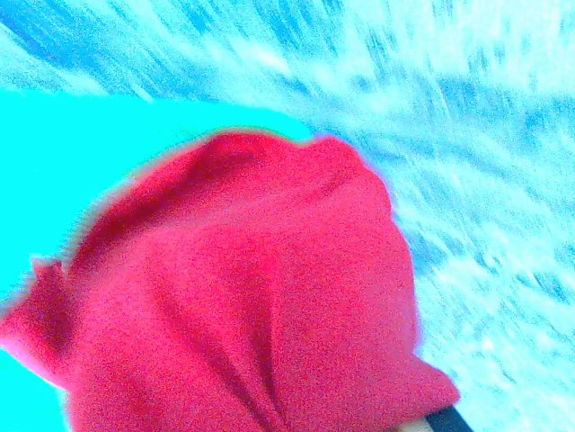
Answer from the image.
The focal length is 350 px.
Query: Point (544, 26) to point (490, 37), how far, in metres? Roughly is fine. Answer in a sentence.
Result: In the real scene, point (544, 26) and point (490, 37) are separated by 0.04 metres, point to point.
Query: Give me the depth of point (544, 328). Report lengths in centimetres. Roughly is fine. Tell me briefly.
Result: Point (544, 328) appears at a camera distance of 33 centimetres.
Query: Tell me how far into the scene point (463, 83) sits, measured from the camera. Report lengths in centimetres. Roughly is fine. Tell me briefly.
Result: The range from the camera to point (463, 83) is 41 centimetres.
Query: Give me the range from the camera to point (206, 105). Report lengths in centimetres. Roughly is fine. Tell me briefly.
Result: In camera coordinates, point (206, 105) has a depth of 44 centimetres.
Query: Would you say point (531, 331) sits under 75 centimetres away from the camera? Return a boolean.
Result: True
